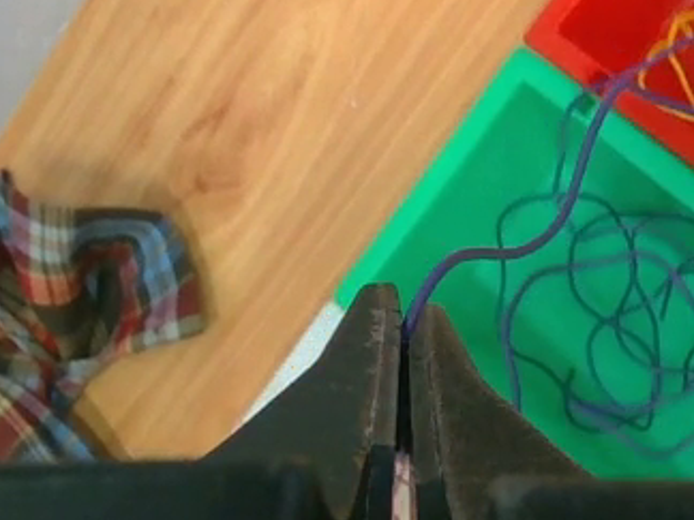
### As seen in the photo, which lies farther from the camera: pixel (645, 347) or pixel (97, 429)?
pixel (97, 429)

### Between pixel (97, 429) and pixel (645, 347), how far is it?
310 mm

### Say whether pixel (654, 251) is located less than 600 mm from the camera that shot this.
yep

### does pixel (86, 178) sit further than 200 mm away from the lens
yep

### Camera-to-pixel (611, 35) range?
345 mm

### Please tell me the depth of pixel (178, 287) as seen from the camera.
487 mm

